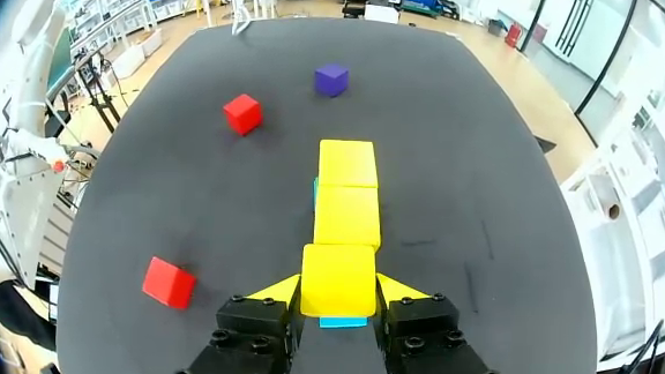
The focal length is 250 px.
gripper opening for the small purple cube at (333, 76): 4.1 centimeters
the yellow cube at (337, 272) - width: 2.9 centimeters
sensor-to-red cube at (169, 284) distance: 13.1 centimeters
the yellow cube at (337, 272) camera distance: 9.2 centimeters
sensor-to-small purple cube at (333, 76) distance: 27.5 centimeters
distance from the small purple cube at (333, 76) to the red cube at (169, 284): 27.5 centimeters
